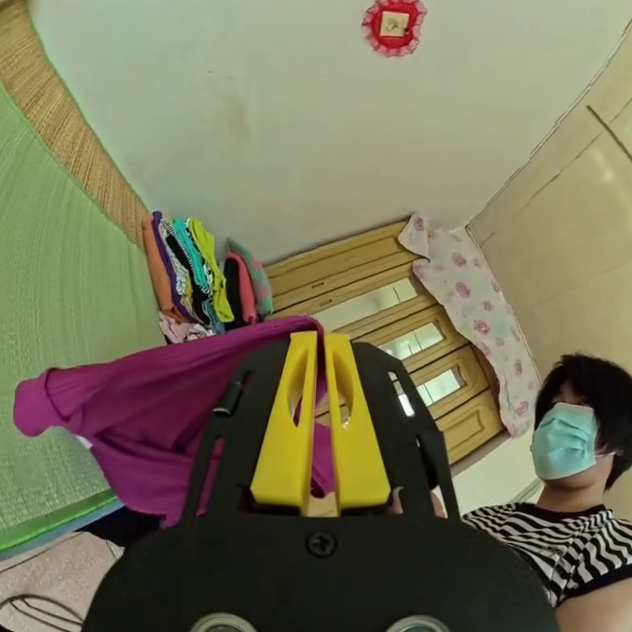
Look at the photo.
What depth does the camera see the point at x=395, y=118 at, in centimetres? Its depth is about 123.3 centimetres.
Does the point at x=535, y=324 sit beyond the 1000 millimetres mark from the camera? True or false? true
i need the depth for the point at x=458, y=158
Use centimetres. Somewhere near 170.2 centimetres.
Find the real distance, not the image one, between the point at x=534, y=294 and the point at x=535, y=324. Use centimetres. Estimated: 34.3 centimetres.
